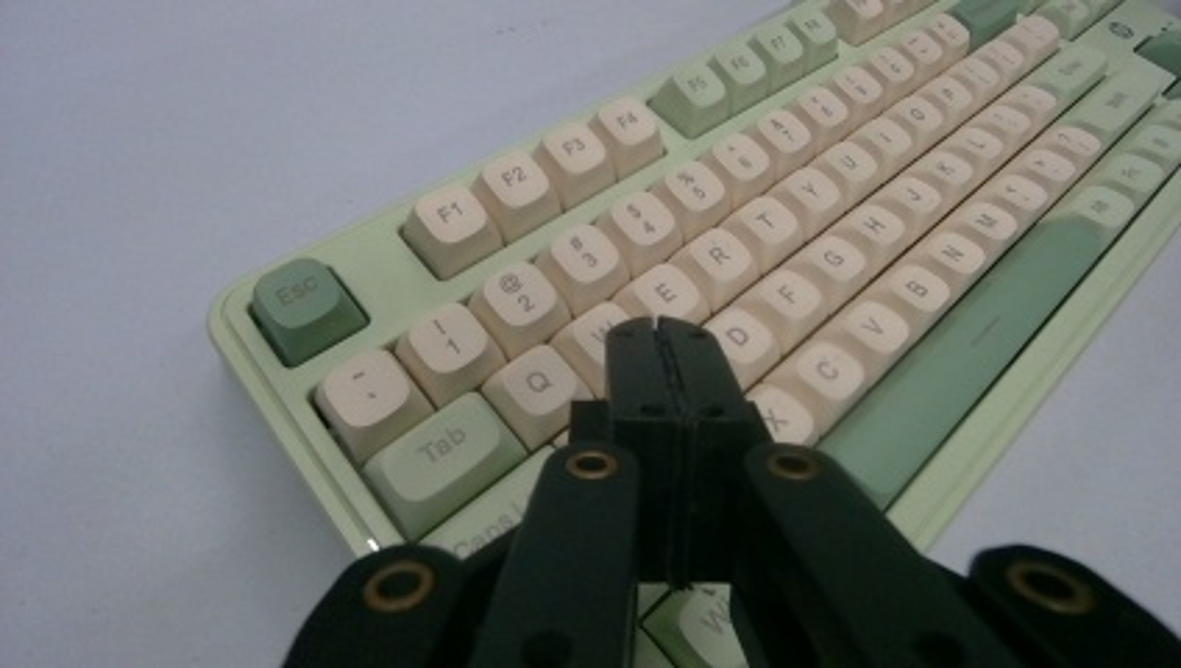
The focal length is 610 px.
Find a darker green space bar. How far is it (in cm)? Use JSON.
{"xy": [892, 432], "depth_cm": 12.9}
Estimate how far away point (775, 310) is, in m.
0.141
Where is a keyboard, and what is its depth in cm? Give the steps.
Pixel: (876, 193)
Endpoints: (231, 286), (1142, 269)
Apparent span = sqrt((1142 - 231)^2 + (286 - 269)^2) = 911 px
Real span: about 23.9 cm
Distance = focal length * real span / apparent span = 610 * 23.9 / 911 = 16.0 cm
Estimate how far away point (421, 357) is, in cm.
12.2
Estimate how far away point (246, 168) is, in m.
0.195
